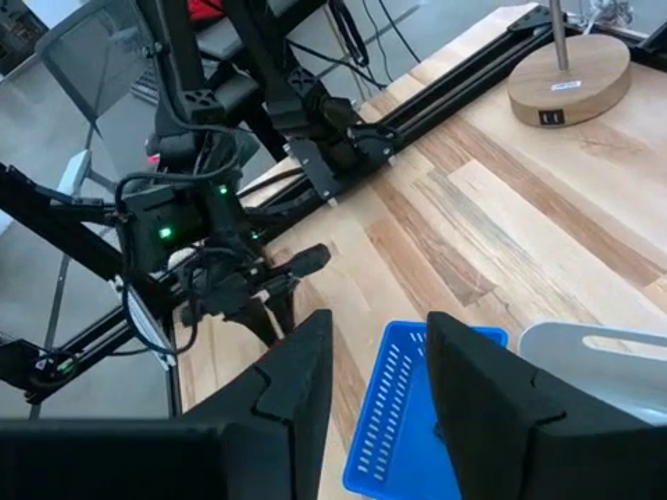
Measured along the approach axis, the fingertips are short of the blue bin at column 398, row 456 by 23 centimeters.
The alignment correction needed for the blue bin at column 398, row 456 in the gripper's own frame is 4 centimeters right and 26 centimeters down.
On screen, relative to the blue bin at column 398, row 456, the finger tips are higher.
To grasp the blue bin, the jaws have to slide right.
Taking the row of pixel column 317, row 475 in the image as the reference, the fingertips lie above it.
